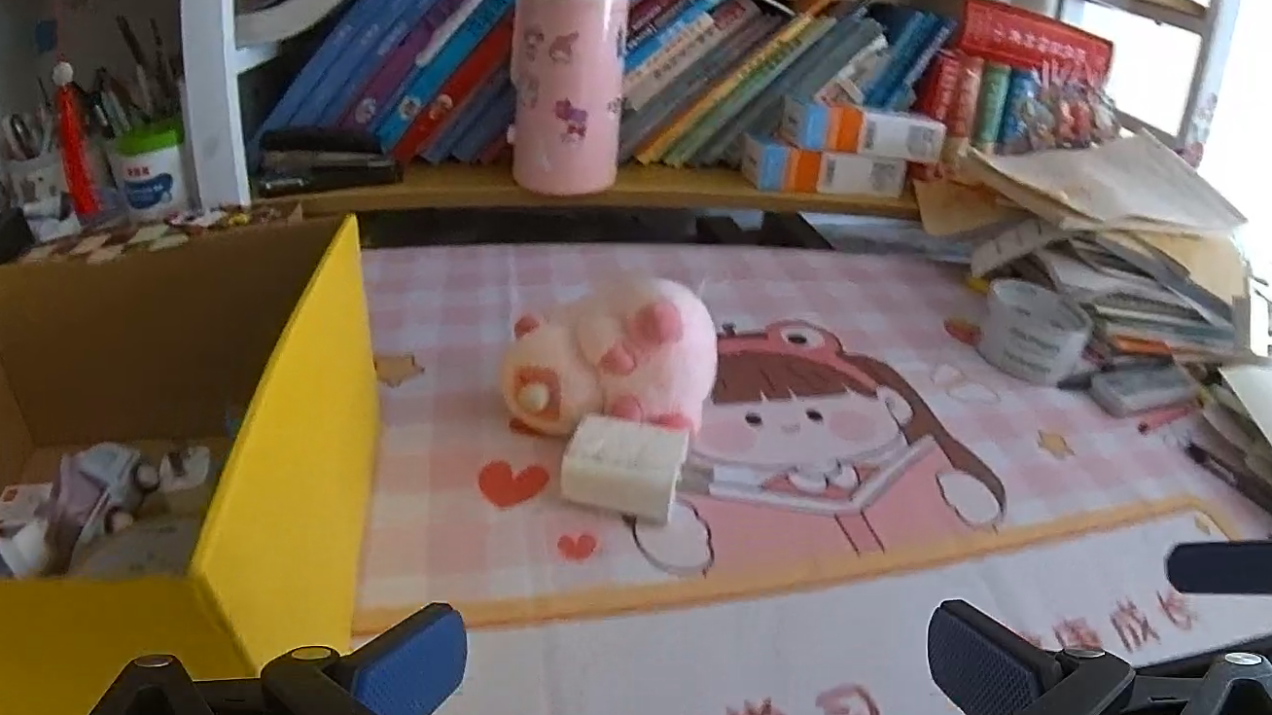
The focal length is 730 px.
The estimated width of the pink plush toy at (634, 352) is 2.4 in.
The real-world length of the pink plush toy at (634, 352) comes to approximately 4.1 in.
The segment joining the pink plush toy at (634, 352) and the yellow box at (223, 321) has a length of 8.0 in.
